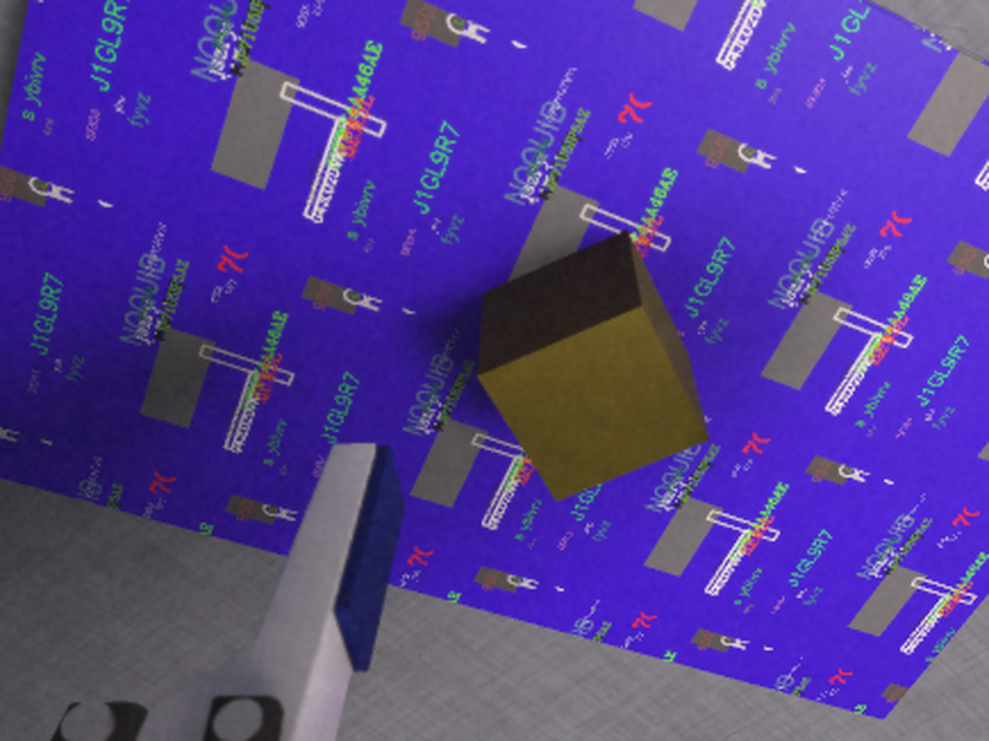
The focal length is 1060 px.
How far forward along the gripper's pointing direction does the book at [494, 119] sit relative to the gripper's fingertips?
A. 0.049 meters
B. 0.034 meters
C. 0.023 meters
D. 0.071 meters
D
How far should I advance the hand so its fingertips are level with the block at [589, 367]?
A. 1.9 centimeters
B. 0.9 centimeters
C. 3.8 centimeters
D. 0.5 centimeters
C
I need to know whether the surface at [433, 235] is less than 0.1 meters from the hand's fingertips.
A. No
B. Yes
B
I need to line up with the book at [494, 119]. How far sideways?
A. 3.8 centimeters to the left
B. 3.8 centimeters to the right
A
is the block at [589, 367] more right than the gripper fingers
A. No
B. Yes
A
